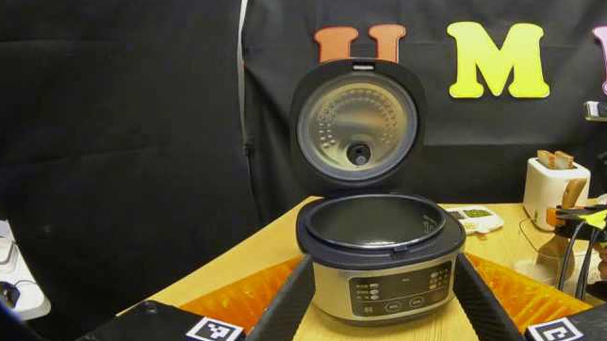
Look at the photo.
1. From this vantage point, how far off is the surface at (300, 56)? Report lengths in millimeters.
roughly 1008 millimetres
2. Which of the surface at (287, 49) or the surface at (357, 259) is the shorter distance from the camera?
the surface at (357, 259)
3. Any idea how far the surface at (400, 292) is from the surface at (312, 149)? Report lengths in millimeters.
roughly 282 millimetres
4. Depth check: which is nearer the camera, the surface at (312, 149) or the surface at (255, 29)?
the surface at (312, 149)
